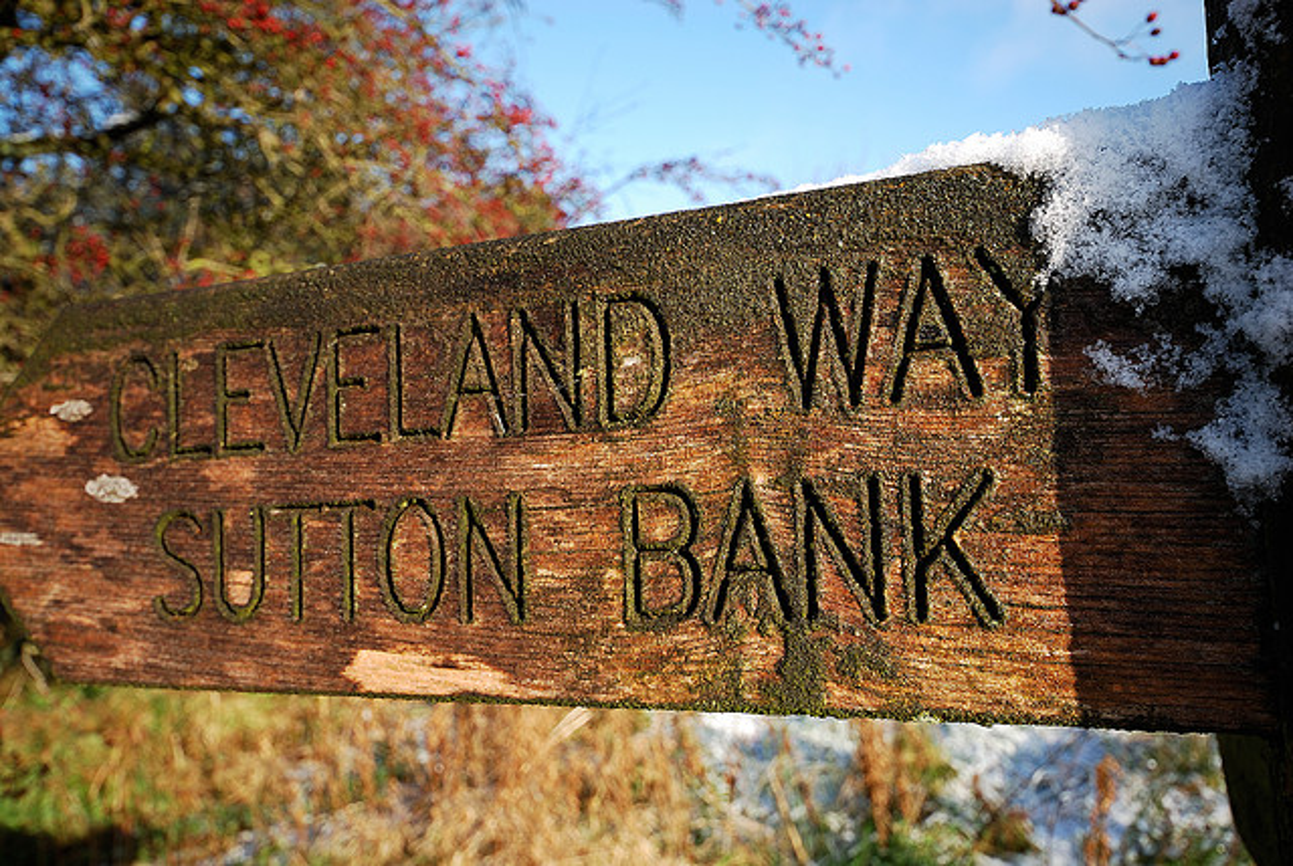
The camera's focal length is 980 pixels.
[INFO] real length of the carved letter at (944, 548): 50 mm
